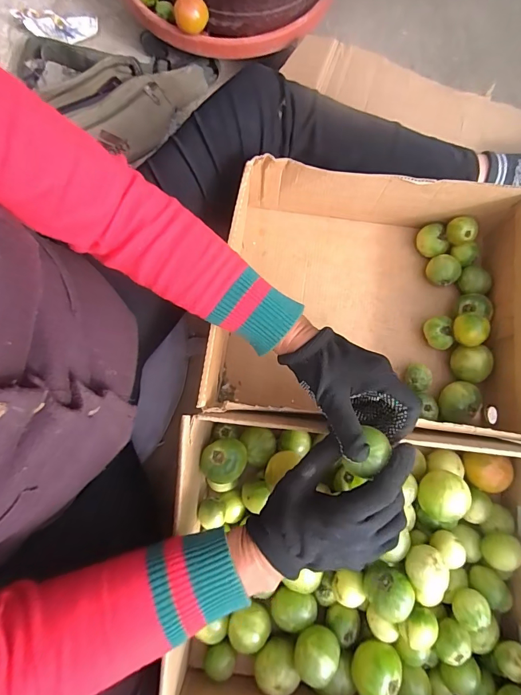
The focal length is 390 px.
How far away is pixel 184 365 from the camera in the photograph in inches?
20.87

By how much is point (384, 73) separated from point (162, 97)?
0.343 metres

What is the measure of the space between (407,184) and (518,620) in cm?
46.8

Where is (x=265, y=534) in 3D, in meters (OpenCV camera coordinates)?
(0.005, 0.149, 0.325)

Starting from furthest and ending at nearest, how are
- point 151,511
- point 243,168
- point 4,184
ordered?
point 151,511 → point 243,168 → point 4,184

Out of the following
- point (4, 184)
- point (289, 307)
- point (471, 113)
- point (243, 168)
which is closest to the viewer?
point (4, 184)

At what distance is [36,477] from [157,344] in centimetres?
22.0

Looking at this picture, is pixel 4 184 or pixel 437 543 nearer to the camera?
pixel 4 184

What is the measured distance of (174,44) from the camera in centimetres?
57.2

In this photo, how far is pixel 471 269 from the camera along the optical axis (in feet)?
1.549

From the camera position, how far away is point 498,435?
36.7cm

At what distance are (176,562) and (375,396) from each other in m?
0.205

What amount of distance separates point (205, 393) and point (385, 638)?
0.958 ft

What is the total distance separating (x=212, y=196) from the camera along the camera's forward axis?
0.434m

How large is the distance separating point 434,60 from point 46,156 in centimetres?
72.2

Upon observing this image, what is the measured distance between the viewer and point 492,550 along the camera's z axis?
397mm

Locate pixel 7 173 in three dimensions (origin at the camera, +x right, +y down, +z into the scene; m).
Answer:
(-0.152, -0.105, 0.234)

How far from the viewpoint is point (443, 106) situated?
0.560 m

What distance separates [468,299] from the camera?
46.7cm

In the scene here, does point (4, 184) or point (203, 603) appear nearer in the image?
point (4, 184)

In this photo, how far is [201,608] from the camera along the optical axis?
12.43 inches

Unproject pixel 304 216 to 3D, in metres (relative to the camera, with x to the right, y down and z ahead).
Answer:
(0.060, -0.177, 0.514)

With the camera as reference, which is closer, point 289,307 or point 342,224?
point 289,307
